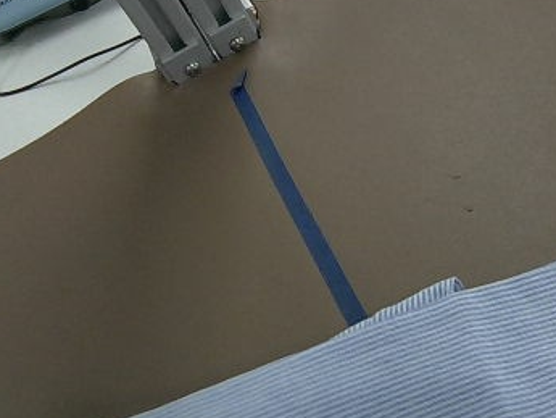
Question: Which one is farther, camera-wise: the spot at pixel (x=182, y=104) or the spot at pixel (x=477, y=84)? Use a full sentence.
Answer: Seen from the camera, of the spot at pixel (x=182, y=104) and the spot at pixel (x=477, y=84) the further one is the spot at pixel (x=182, y=104).

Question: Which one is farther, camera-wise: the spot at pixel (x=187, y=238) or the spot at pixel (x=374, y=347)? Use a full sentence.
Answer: Seen from the camera, of the spot at pixel (x=187, y=238) and the spot at pixel (x=374, y=347) the further one is the spot at pixel (x=187, y=238).

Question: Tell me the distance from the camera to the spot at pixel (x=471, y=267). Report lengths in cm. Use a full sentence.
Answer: From the viewpoint of this photo, the spot at pixel (x=471, y=267) is 34.4 centimeters away.

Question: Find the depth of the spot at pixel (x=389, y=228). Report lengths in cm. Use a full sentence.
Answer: The spot at pixel (x=389, y=228) lies at roughly 37.1 centimeters from the camera.

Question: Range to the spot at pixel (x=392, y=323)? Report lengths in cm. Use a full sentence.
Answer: The range from the camera to the spot at pixel (x=392, y=323) is 33.6 centimeters.

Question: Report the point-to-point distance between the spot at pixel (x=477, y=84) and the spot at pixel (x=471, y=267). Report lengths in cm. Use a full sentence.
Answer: The distance from the spot at pixel (x=477, y=84) to the spot at pixel (x=471, y=267) is 11.1 centimeters.

